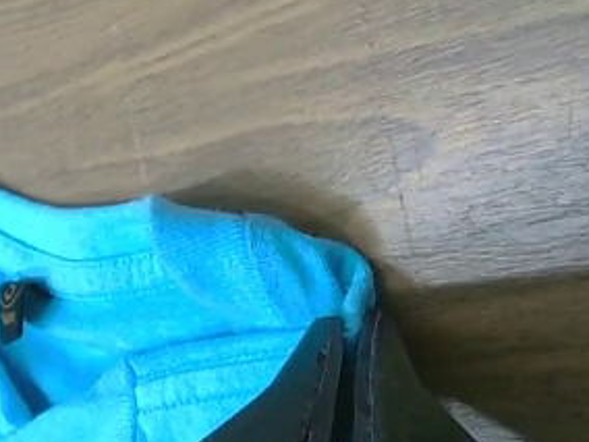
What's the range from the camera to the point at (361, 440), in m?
roughly 0.089 meters

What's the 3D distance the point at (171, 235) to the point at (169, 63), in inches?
roughly 1.5 inches

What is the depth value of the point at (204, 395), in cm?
roughly 17.6 centimeters

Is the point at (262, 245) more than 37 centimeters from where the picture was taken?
no

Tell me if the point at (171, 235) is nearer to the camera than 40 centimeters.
yes

